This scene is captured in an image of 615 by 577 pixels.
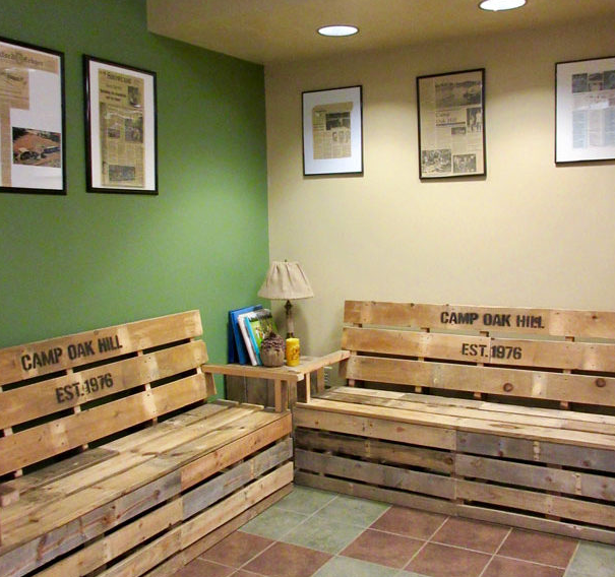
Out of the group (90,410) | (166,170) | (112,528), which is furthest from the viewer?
(166,170)

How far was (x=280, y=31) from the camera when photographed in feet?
12.4

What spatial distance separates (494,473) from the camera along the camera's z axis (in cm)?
335

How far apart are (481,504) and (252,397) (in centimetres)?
141

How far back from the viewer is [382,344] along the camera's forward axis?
4195mm

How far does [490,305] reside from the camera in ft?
13.2

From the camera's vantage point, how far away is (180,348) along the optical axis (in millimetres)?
3813

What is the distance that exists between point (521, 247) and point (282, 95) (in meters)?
1.79

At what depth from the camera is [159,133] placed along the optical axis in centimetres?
379

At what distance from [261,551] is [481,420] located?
121 cm

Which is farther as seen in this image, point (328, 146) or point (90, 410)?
point (328, 146)

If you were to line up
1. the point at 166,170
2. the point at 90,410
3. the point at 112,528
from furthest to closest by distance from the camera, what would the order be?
the point at 166,170 > the point at 90,410 > the point at 112,528

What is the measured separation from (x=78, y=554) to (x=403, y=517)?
5.18 feet

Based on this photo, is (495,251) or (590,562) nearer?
(590,562)

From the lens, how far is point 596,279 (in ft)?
12.3

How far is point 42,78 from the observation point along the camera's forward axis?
10.3 feet

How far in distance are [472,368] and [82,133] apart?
7.59 ft

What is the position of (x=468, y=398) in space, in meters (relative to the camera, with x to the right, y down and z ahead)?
(0.90, 0.62, 4.04)

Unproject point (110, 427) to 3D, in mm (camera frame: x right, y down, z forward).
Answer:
(-897, 631, 3327)

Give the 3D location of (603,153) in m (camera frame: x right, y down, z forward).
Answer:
(1.51, -0.69, 3.65)

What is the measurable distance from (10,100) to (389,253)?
7.34ft

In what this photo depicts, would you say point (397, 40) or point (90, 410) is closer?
point (90, 410)

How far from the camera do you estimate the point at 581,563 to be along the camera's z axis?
2.98 m
